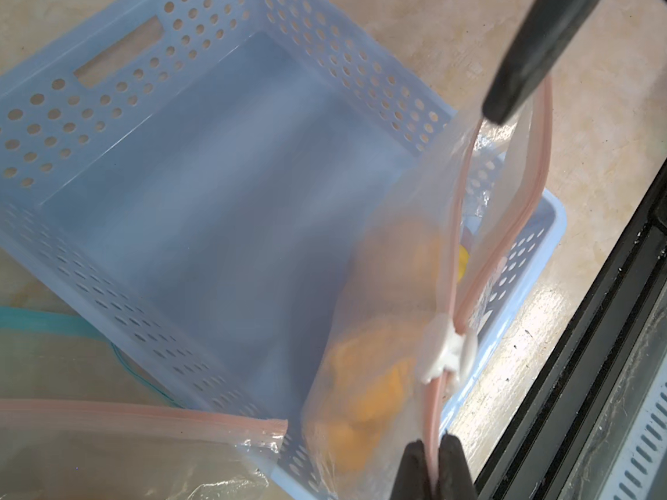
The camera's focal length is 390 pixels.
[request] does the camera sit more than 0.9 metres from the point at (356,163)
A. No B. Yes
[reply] A
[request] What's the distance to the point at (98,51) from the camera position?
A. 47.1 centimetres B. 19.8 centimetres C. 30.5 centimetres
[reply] C
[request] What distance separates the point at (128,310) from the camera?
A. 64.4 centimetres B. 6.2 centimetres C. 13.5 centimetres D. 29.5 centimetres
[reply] D
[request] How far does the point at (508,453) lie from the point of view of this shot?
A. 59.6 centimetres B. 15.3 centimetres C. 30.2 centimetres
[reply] C
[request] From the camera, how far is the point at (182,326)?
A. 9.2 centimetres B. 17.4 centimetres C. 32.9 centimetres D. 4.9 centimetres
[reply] C
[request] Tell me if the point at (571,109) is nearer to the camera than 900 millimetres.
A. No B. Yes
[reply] B
